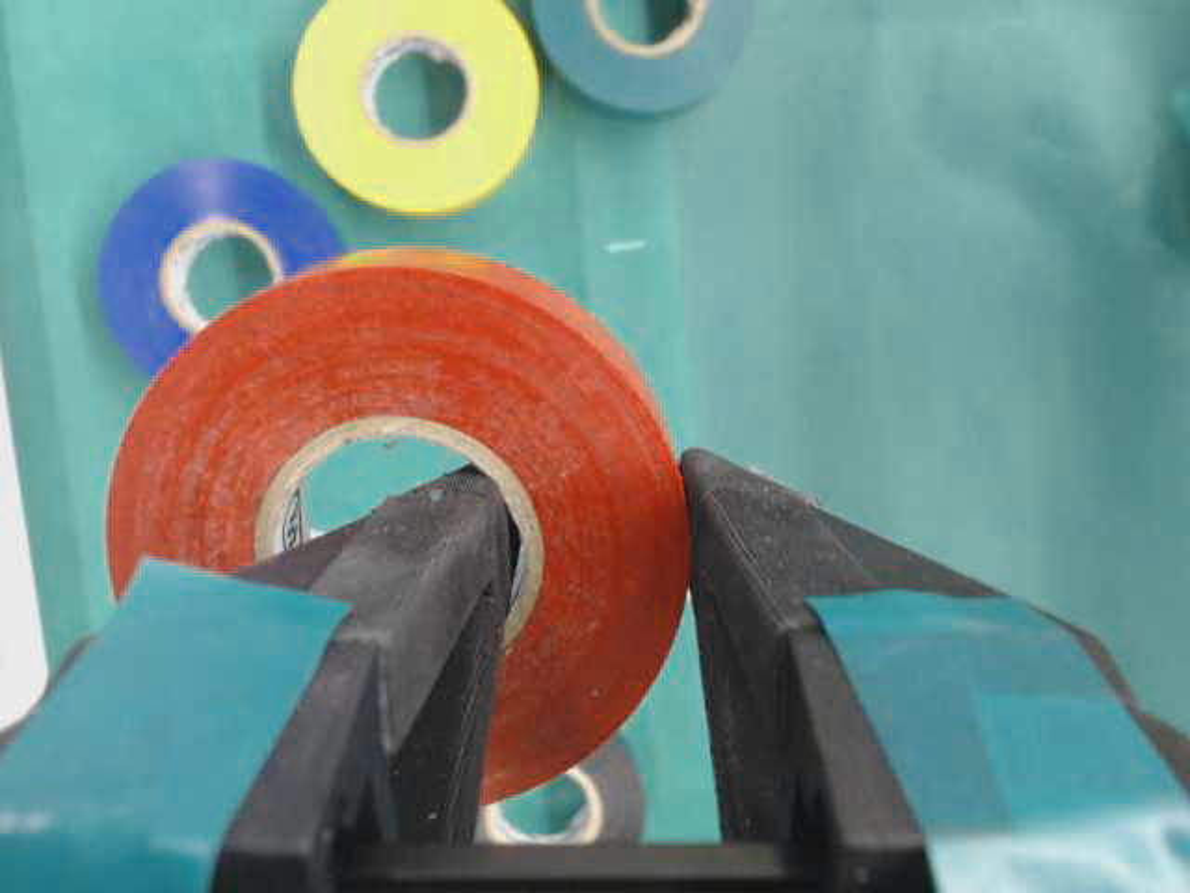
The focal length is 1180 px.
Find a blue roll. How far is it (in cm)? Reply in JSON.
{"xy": [638, 79], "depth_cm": 37.7}
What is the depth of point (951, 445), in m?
0.417
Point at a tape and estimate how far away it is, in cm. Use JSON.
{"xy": [449, 172], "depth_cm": 37.5}
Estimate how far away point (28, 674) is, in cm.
38.2
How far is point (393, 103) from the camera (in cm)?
39.0
